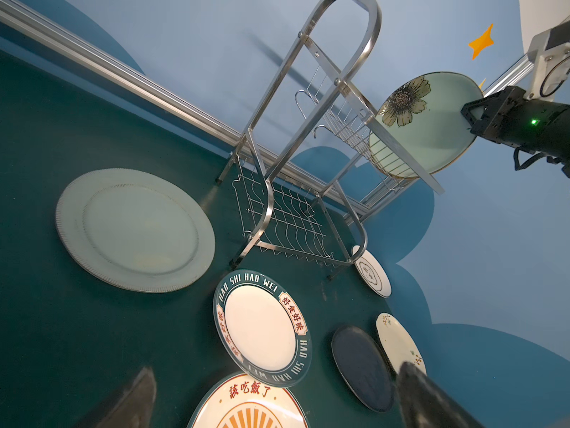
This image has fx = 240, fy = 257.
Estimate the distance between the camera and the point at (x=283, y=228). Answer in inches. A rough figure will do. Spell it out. Twenty-five inches.
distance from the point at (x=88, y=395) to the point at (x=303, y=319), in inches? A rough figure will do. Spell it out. Thirteen inches.
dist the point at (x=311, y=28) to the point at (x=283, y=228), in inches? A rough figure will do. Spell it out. Fifteen inches.
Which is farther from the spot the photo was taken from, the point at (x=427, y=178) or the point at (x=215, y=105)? The point at (x=215, y=105).
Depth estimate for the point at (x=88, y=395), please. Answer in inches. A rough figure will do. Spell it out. Nine inches.
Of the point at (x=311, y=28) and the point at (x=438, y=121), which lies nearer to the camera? The point at (x=311, y=28).
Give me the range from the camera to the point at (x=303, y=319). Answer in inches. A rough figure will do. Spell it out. Eighteen inches.
